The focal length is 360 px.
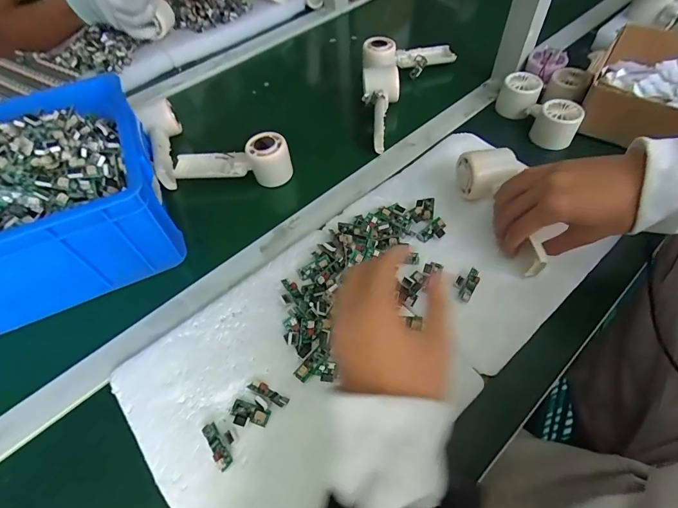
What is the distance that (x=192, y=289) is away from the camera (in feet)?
1.36

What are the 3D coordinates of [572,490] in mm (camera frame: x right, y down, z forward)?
(254, 258, 393)

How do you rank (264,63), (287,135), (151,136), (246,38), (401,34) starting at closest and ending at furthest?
(151,136) → (246,38) → (264,63) → (287,135) → (401,34)

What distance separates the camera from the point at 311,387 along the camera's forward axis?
0.33 metres

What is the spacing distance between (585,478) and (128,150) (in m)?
0.61

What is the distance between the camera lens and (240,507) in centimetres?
28.3

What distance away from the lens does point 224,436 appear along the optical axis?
1.031 ft

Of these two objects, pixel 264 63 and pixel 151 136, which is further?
pixel 264 63

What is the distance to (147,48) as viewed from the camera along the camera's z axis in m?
0.68

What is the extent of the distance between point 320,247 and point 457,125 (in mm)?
309

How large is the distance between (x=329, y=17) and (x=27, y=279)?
72.2 centimetres

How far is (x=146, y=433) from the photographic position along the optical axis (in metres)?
0.32

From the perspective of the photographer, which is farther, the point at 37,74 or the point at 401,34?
the point at 401,34

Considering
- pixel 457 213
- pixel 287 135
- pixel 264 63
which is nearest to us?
pixel 457 213

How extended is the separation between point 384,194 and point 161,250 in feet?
0.92

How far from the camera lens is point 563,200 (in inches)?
12.84

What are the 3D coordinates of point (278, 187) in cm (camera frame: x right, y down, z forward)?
(-8.7, -9.6, 52.3)

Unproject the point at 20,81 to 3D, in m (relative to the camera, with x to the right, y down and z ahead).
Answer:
(-0.546, -0.297, 0.621)

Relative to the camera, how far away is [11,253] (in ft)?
1.12

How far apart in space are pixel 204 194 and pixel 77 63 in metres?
0.38

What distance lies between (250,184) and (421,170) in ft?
0.79

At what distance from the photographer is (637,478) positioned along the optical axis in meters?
0.37

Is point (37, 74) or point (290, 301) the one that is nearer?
point (290, 301)
